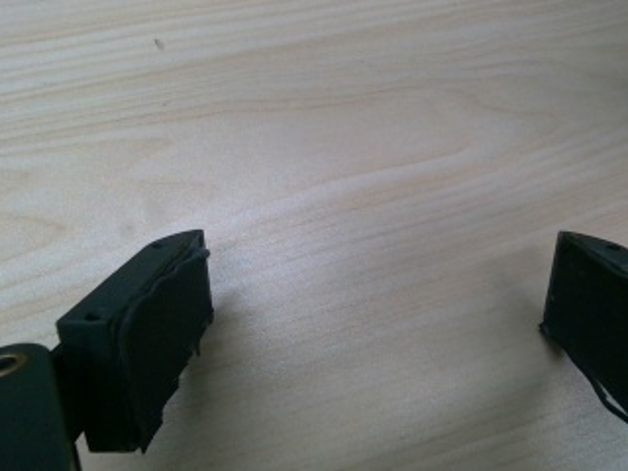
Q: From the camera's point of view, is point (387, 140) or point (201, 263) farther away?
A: point (387, 140)
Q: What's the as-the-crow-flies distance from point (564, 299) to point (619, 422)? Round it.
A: around 3 cm
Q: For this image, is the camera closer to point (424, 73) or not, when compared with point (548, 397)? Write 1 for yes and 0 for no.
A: 0
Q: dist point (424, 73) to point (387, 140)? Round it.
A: around 3 cm
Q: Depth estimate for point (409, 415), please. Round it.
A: around 9 cm
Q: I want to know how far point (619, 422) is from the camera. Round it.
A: around 8 cm
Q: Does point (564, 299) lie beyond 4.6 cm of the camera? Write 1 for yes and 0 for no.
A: 1
